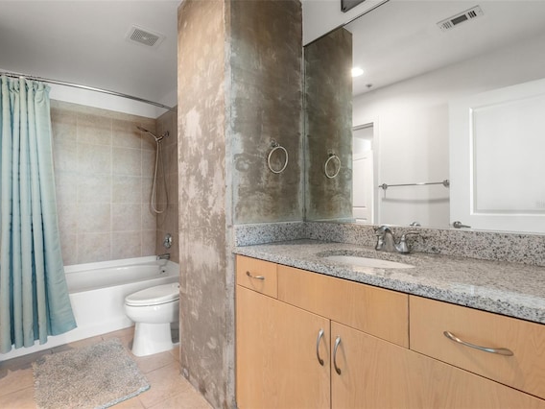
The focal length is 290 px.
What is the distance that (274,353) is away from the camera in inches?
47.8

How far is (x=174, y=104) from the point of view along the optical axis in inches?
128

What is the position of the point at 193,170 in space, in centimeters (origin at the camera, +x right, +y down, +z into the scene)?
(-48, -21, 170)

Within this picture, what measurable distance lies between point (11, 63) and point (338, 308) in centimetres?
335

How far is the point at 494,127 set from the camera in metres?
1.13

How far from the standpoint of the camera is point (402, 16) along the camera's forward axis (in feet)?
4.65

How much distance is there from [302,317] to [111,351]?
1.80 meters

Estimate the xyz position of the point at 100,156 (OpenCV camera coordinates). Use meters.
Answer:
(-1.92, -0.54, 3.11)

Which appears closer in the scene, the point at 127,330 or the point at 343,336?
the point at 343,336

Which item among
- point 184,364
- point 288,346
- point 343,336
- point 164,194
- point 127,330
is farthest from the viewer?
point 164,194

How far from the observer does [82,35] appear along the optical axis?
2.10 m

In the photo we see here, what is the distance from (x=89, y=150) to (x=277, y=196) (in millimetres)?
2511

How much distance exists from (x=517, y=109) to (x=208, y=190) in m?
1.37

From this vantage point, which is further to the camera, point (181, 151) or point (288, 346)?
point (181, 151)

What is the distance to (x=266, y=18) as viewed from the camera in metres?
1.61

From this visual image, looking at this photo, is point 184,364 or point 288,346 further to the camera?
point 184,364

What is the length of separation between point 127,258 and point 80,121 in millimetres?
1585

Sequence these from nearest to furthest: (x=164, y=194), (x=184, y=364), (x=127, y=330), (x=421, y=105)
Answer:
(x=421, y=105) < (x=184, y=364) < (x=127, y=330) < (x=164, y=194)

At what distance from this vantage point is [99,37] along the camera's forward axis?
213cm

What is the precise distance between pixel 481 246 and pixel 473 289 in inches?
20.9

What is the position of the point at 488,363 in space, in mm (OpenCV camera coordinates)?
(488, 359, 662)

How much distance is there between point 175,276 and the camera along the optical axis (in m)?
2.75

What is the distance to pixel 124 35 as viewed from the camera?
6.94 ft
